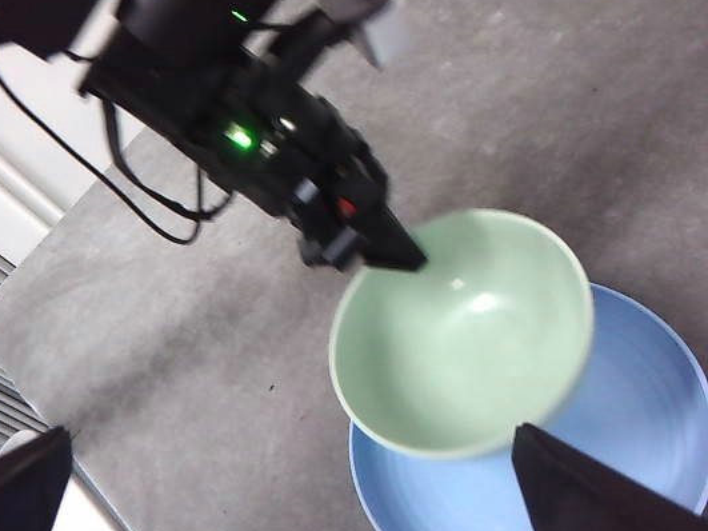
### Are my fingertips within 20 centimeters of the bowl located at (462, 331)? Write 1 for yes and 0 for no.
0

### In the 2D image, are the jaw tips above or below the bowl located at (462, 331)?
Below.

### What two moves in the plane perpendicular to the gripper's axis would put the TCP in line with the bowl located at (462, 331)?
0.099 meters right / 0.073 meters down.

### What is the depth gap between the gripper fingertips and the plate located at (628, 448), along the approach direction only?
About 0.168 meters.

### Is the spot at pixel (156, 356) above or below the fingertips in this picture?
Above.

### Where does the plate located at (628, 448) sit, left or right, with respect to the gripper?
Right.

